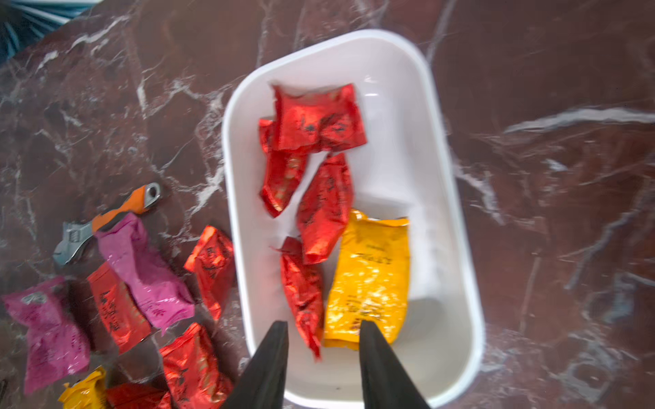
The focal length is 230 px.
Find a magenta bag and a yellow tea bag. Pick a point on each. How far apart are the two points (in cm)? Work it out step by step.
Magenta bag: at (160, 293), depth ≈ 24.4 cm
Yellow tea bag: at (372, 277), depth ≈ 18.3 cm
Gap in the image plane ≈ 21.4 cm
Depth gap = 24.4 - 18.3 = 6.1 cm
Total distance = √(gap in the image plane² + depth gap²) = √(21.4² + 6.1²) = 22.3 cm
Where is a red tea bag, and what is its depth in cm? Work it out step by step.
Location: (301, 277)
Edges: (287, 300), (322, 296)
Apparent size = √((322 - 287)² + (300 - 296)²) = 35 px
True size ≈ 2.9 cm
Distance from the camera = focal length × true size / apparent size = 230 × 2.9 / 35 = 19.1 cm
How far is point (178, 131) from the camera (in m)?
0.290
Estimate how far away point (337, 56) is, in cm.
17.9
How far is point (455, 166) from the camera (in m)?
0.206
